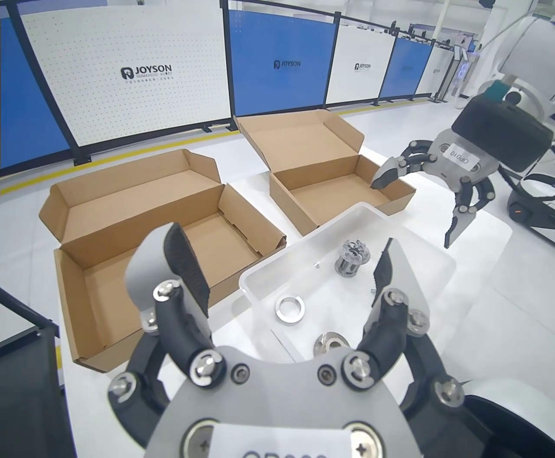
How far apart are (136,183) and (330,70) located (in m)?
2.618

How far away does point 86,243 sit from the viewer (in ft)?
1.164

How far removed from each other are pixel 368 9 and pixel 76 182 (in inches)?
197.57

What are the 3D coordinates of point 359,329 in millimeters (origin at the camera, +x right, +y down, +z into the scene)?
(136, 164, 340)

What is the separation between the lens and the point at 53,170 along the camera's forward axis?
1548 mm

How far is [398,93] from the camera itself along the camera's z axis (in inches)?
123.97

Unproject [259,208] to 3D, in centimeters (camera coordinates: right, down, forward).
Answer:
(-4.5, -5.6, 52.6)

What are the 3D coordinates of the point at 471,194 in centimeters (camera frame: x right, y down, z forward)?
(23.0, -4.4, 23.4)

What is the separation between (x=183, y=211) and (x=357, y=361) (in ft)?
1.501

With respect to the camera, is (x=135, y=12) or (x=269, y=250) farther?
(x=135, y=12)

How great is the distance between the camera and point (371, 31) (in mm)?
2247

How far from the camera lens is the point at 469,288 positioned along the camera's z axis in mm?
399

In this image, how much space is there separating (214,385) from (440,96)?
563.9cm

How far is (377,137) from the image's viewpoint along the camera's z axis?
229.6 centimetres

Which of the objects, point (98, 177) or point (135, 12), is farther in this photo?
point (135, 12)

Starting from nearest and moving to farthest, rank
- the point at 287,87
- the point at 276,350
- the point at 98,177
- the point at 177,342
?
the point at 177,342, the point at 276,350, the point at 98,177, the point at 287,87

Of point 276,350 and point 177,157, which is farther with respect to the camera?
point 177,157

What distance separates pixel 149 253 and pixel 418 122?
12.015ft

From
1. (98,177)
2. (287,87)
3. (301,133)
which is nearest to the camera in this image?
(98,177)

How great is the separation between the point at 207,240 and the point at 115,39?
1920mm

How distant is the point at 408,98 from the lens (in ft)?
11.197

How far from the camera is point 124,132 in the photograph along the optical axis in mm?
1756

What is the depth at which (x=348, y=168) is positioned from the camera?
0.643 metres
